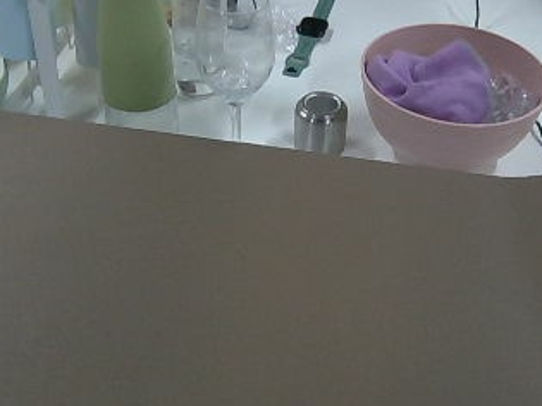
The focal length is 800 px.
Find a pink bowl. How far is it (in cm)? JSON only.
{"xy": [422, 140], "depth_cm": 77.3}
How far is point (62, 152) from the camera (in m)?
0.679
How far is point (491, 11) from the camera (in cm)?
113.9
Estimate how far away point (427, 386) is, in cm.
51.8
